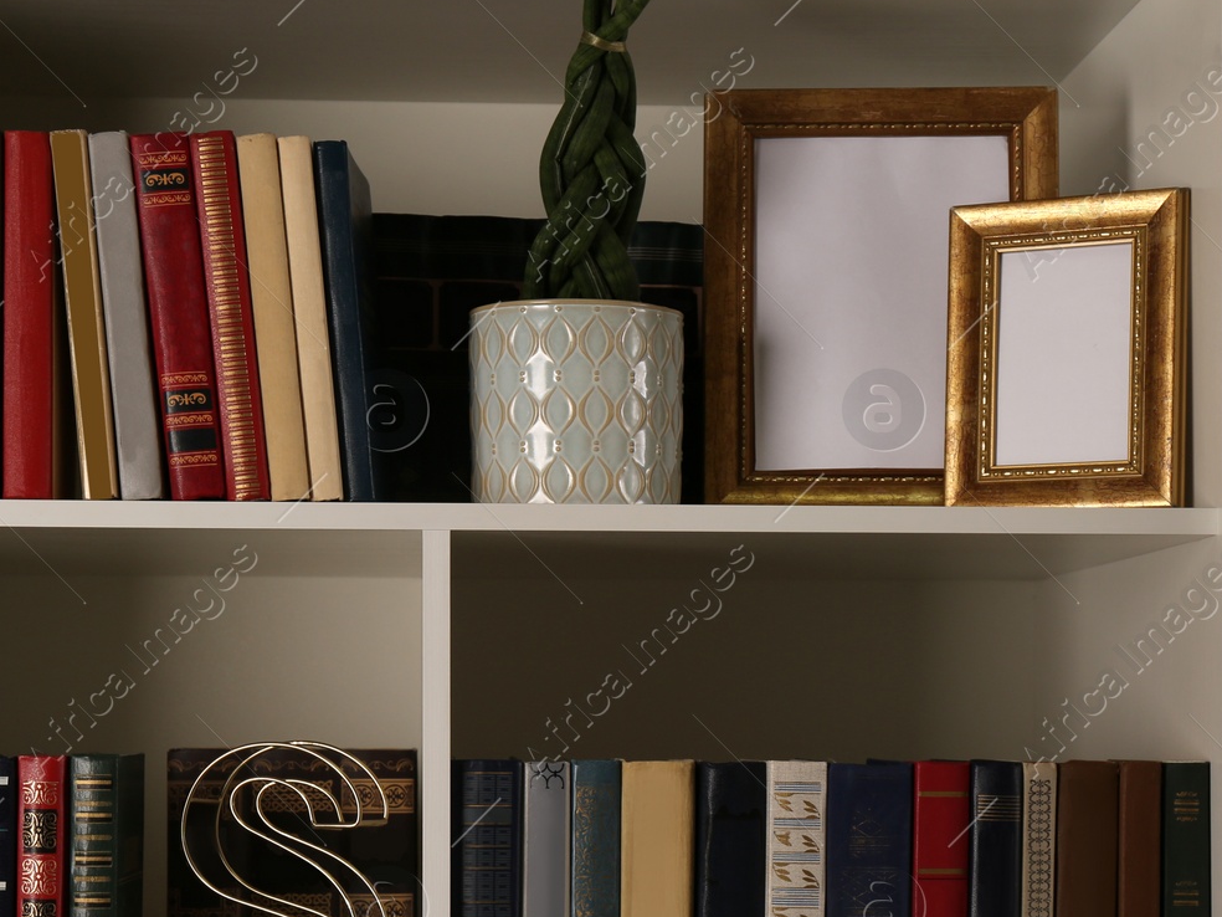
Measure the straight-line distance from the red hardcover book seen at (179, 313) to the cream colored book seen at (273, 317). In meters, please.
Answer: 0.05 meters.
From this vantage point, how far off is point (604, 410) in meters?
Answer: 1.22 meters.
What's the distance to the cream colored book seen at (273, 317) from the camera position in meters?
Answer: 1.23 meters.
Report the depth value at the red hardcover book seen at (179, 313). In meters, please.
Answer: 1.23 meters.
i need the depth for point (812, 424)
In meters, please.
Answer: 1.31 meters.
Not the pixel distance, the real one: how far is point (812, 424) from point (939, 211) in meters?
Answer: 0.16 meters.
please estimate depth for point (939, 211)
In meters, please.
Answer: 1.33 meters.
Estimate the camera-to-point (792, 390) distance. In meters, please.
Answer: 1.31 meters.
